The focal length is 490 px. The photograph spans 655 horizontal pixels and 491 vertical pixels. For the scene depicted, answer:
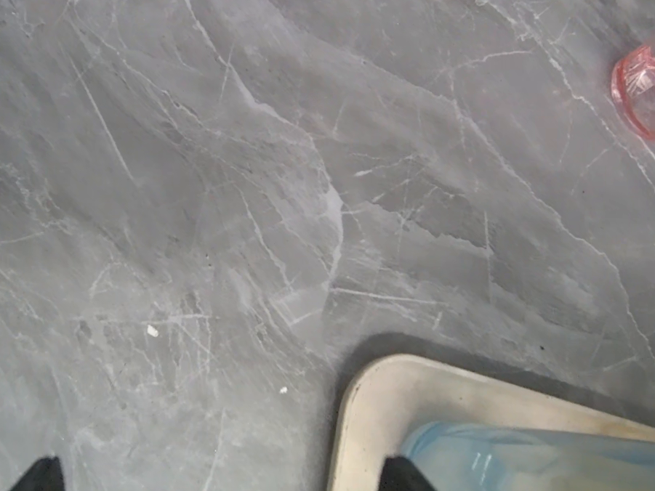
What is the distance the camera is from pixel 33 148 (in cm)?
20.4

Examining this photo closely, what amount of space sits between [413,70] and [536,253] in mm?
129

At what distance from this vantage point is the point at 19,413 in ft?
0.625

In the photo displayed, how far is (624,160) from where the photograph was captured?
0.378 metres

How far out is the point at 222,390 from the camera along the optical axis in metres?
0.232

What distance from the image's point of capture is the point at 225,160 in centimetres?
24.7

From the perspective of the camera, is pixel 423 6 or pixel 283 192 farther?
pixel 423 6

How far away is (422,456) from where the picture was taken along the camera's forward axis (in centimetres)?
25.7

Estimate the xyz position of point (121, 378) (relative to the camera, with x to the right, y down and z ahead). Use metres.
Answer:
(-0.094, 0.056, 0.211)

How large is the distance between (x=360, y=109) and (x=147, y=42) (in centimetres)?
12.6

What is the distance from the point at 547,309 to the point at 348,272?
0.433ft

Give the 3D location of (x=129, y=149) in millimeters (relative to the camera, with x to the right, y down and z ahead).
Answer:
(-98, -44, 225)

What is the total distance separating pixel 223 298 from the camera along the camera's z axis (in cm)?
23.8

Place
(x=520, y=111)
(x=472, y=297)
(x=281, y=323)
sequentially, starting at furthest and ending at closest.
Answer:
(x=520, y=111), (x=472, y=297), (x=281, y=323)

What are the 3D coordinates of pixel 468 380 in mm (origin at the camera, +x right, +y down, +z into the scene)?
(71, 66, 286)

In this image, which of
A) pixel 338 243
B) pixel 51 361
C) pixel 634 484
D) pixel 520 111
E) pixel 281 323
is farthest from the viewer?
pixel 520 111

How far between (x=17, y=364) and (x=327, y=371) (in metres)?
0.146

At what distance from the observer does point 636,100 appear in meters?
0.376

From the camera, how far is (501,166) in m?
0.330

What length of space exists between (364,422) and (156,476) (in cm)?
10.3

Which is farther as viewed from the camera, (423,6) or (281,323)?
(423,6)

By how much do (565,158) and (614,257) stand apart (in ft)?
0.218

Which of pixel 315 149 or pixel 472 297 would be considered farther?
pixel 472 297
